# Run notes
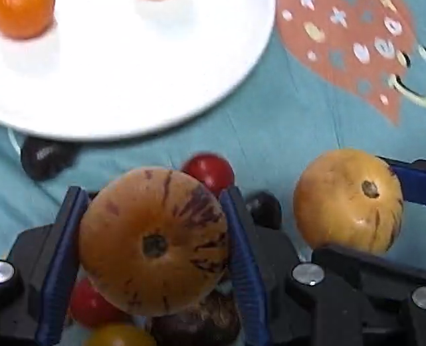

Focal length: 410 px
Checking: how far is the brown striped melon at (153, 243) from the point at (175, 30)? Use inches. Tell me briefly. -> Roughly 8.3 inches.
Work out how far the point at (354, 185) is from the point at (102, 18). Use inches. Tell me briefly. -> Roughly 8.2 inches in a straight line.
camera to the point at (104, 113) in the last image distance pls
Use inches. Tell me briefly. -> It's about 9.4 inches away.
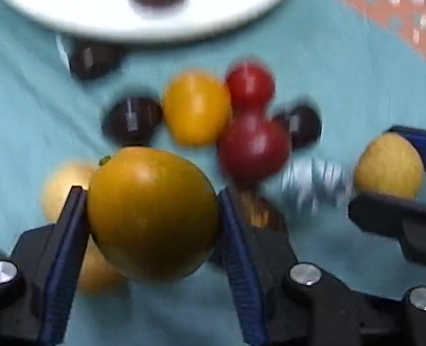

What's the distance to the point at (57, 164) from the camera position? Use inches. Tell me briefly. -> Looks like 8.5 inches.
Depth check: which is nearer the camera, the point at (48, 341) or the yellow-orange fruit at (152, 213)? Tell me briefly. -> The point at (48, 341) is closer to the camera.
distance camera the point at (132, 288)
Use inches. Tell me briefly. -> Estimated at 8.1 inches.
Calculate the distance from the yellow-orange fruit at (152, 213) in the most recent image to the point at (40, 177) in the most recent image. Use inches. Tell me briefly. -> Roughly 5.2 inches in a straight line.
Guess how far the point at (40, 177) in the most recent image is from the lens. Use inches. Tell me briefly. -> 8.4 inches, roughly.
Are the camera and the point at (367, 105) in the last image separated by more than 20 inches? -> nope
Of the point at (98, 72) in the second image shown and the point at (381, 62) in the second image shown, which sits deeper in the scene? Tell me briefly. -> The point at (381, 62) in the second image shown is farther.
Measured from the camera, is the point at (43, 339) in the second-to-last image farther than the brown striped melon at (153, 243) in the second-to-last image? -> nope
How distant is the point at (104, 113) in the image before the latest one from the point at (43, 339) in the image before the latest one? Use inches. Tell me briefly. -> I'd say 7.4 inches.
